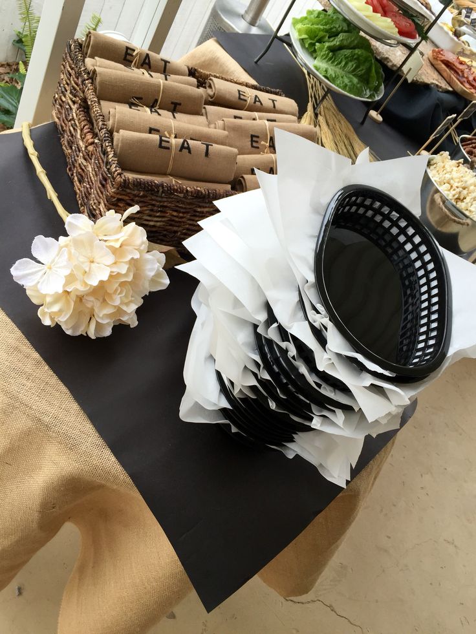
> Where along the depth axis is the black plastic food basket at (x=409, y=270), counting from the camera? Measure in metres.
0.819 metres.
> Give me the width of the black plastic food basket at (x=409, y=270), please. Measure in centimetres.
15.6 centimetres.
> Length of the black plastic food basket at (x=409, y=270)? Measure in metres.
0.242 metres.
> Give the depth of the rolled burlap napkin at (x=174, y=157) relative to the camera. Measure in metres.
0.966 metres.
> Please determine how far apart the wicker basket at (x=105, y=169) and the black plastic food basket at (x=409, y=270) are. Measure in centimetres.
43.0 centimetres.
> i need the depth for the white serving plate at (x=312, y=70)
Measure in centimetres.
147.5 centimetres.
